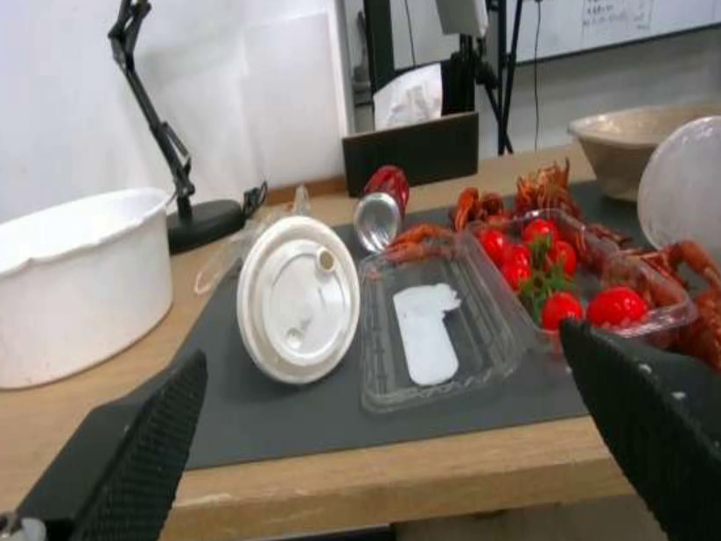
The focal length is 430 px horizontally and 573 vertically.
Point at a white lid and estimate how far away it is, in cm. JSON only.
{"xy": [299, 283], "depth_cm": 29.3}
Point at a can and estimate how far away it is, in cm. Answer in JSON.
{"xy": [381, 208], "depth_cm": 47.3}
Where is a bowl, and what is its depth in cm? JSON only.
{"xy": [649, 125], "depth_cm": 52.9}
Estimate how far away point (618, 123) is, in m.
0.548
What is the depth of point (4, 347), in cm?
37.0
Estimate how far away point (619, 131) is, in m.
0.546
